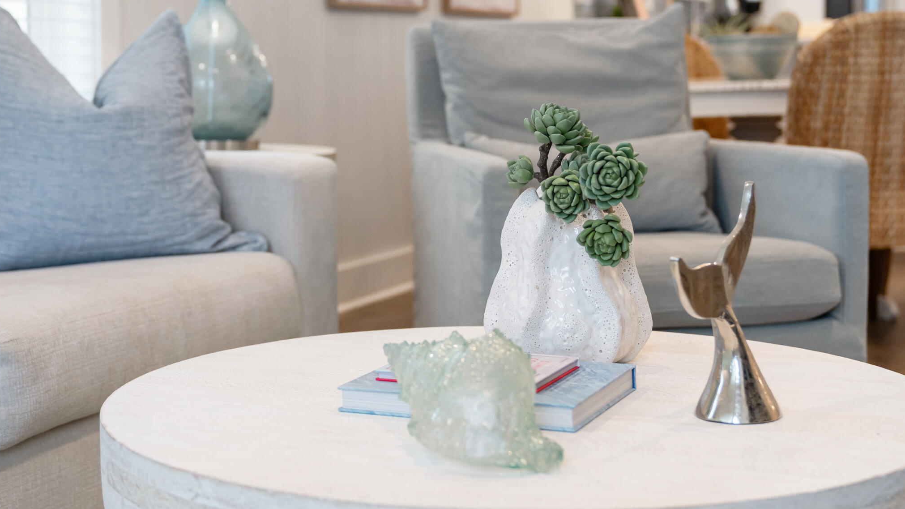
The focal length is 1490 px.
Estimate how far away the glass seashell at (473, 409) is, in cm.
165.5
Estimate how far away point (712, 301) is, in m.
1.72
